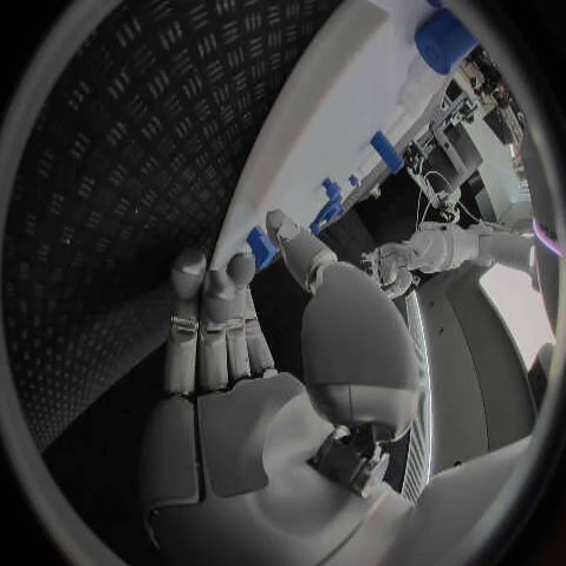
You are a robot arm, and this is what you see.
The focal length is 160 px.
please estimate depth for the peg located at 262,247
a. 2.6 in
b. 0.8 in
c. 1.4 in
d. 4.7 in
d. 4.7 in
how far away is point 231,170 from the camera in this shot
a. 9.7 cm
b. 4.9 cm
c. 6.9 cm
c. 6.9 cm
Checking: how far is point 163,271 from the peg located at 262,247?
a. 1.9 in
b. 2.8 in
b. 2.8 in
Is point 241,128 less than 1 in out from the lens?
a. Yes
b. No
b. No
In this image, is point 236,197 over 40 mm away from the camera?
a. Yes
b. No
a. Yes
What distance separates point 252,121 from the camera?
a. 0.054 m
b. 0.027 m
a. 0.054 m
